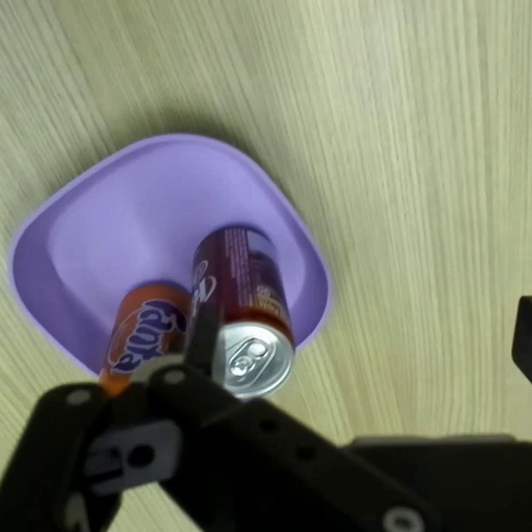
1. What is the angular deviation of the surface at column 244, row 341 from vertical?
roughly 89°
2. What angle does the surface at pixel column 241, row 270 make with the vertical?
roughly 1°
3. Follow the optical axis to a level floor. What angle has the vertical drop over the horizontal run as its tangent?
roughly 58°
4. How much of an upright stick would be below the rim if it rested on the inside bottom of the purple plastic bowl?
roughly 2.8 centimeters
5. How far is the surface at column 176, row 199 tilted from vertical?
roughly 88°
